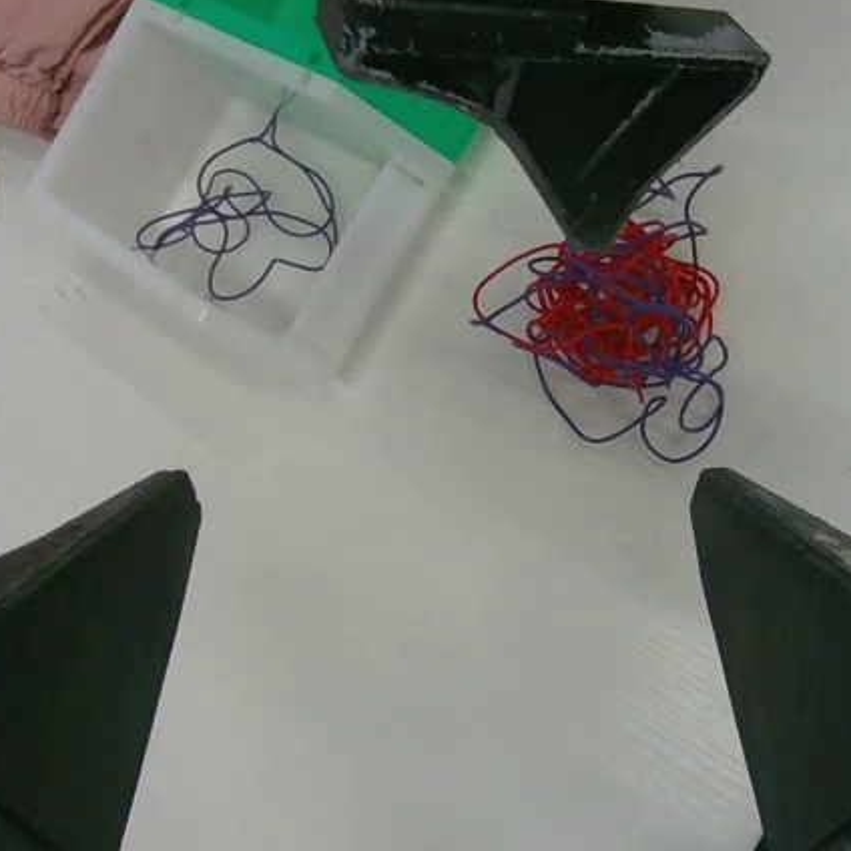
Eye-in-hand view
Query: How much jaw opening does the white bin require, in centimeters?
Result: 11.9 cm.
